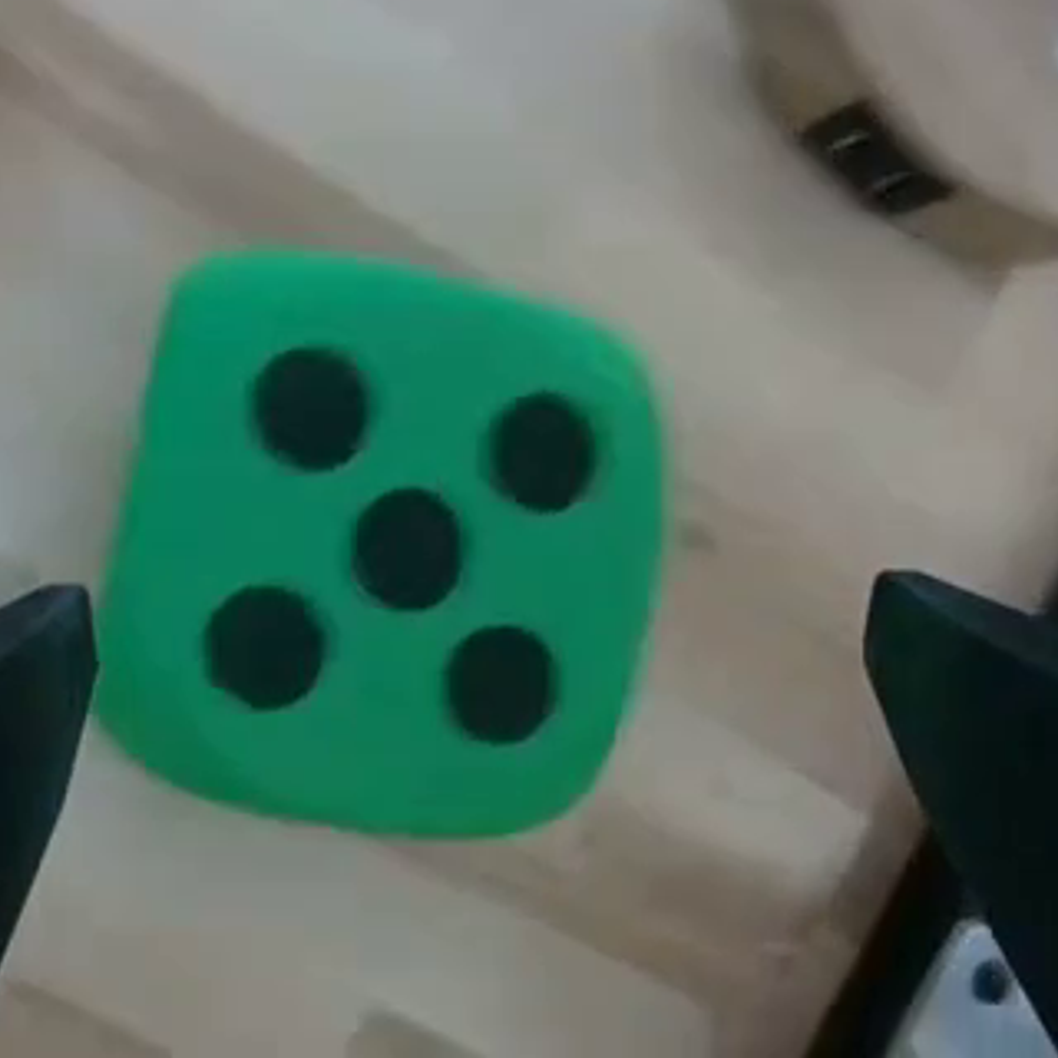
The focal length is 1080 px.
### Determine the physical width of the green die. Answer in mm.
About 74 mm.

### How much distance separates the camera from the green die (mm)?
About 147 mm.

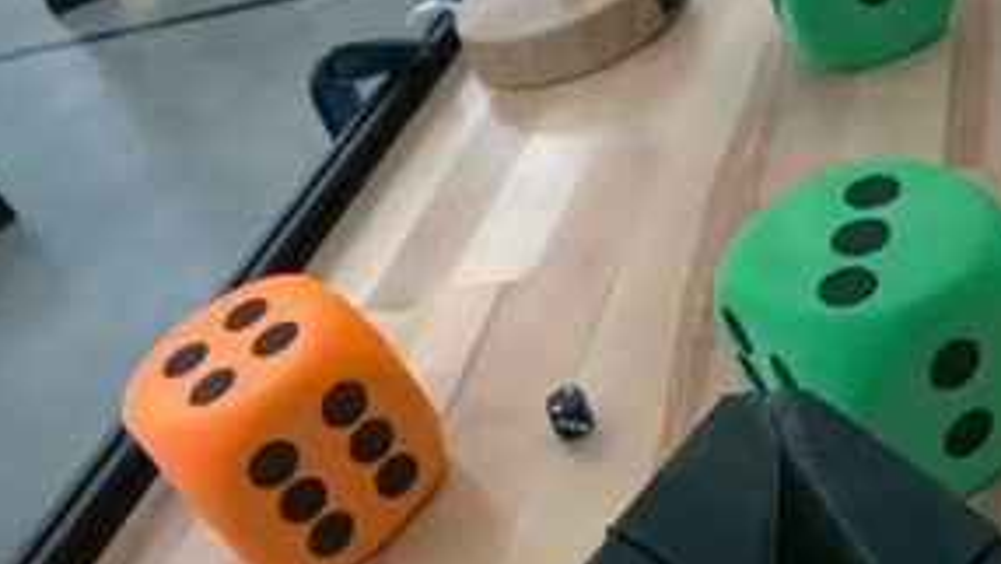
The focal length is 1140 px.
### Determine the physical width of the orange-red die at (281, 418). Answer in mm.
About 103 mm.

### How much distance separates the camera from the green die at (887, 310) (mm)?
About 301 mm.

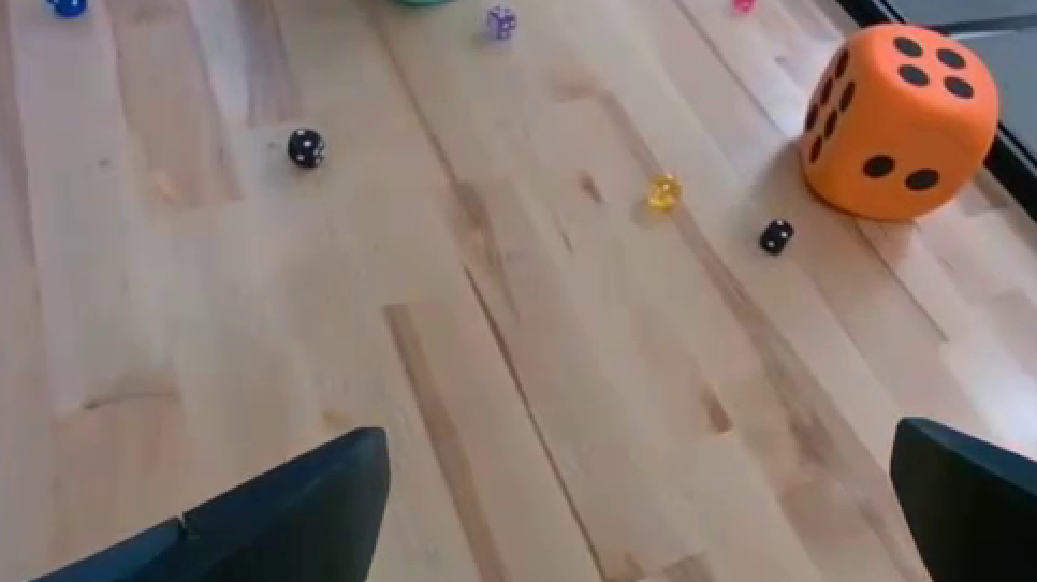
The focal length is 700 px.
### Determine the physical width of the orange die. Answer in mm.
About 100 mm.

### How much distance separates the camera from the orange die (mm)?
About 357 mm.

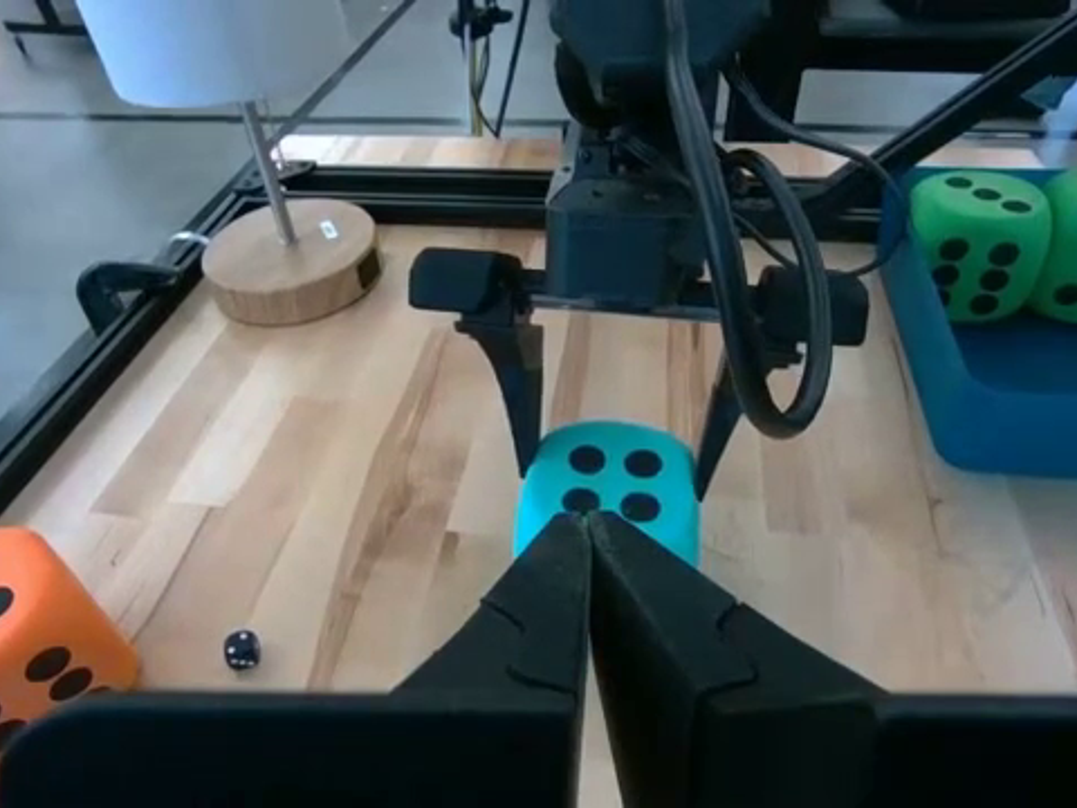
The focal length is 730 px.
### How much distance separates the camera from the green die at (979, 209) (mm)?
About 464 mm.

